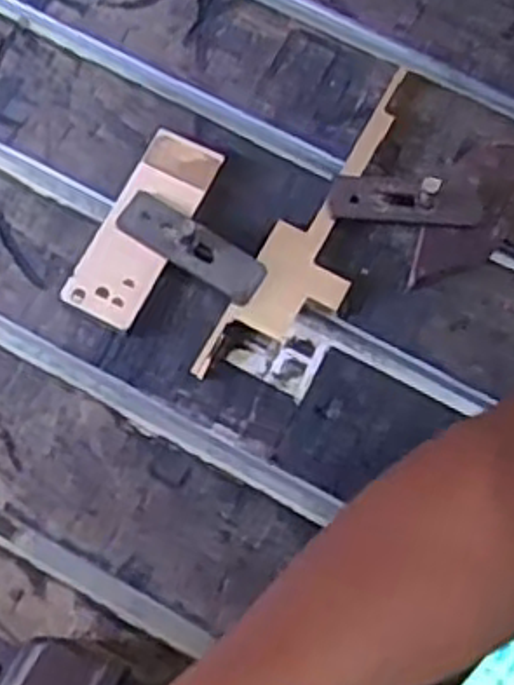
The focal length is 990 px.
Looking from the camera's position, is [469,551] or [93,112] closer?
[469,551]

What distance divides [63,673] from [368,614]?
0.154 m

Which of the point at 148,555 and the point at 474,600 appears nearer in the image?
the point at 474,600

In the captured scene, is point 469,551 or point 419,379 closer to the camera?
point 469,551

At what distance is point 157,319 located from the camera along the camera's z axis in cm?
62.1

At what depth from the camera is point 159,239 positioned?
619mm

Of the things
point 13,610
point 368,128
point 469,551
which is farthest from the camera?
point 368,128

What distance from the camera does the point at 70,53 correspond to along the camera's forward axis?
0.677 m

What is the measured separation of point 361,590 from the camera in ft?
1.316

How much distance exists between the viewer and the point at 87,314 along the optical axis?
616mm

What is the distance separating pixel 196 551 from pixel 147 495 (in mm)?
43

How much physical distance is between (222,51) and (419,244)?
0.192 meters

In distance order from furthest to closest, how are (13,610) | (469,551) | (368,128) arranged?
(368,128) → (13,610) → (469,551)

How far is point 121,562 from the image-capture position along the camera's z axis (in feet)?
1.904

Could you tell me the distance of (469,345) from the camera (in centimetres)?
61.6

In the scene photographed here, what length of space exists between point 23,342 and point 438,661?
0.329m

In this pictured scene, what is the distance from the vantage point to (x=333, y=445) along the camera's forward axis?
0.601 m

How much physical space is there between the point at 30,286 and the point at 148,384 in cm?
9.8

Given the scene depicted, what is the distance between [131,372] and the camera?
615mm

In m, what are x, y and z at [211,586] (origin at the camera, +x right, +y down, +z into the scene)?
(-0.026, 0.137, 0.576)

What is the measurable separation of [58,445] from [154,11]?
304 millimetres

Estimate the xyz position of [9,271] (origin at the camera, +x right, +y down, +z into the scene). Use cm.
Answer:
(-15.6, -4.6, 62.8)

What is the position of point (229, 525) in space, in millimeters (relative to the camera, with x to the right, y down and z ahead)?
(-16, 105, 586)
